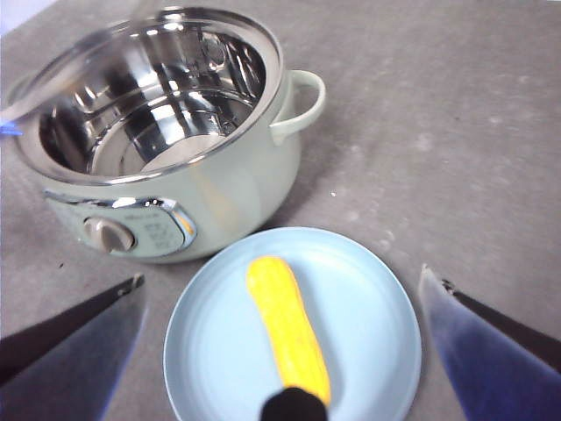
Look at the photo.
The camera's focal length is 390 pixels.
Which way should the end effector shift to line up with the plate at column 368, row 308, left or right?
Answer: right
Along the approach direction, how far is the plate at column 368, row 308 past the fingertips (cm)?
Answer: 16.7
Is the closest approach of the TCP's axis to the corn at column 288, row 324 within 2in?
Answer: nope
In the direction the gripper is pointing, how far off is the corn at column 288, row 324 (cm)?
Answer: 13.4
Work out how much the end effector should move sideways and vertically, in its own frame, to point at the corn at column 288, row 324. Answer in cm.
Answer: right 0.2 / down 11.8
